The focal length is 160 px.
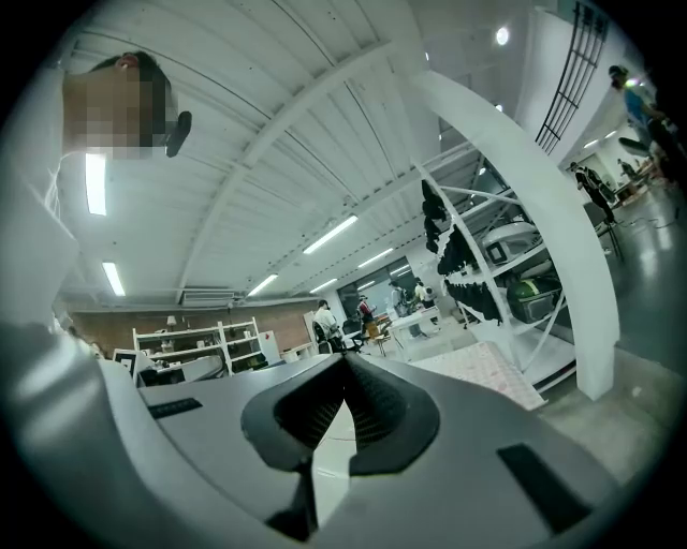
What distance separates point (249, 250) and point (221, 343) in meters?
2.52

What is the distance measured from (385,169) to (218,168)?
2289 millimetres

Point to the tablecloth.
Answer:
(486, 373)

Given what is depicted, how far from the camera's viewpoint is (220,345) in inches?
127.81

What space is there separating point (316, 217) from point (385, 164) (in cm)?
146.1

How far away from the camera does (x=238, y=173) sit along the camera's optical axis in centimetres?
127.8

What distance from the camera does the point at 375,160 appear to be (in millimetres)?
2001

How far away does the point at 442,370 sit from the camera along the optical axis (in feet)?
2.36

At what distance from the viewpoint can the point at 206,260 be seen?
256.5 cm

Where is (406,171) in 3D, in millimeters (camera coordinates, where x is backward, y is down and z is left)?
(-2369, -1753, -1081)

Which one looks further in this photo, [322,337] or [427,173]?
[322,337]

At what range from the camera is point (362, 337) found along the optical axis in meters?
3.76

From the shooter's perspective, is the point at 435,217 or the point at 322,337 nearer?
the point at 435,217

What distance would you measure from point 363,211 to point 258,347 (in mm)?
4456

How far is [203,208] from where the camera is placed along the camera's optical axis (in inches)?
65.19

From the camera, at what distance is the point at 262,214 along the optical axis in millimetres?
2256

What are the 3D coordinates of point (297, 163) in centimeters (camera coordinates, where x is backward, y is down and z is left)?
(-169.4, -133.8, 54.3)
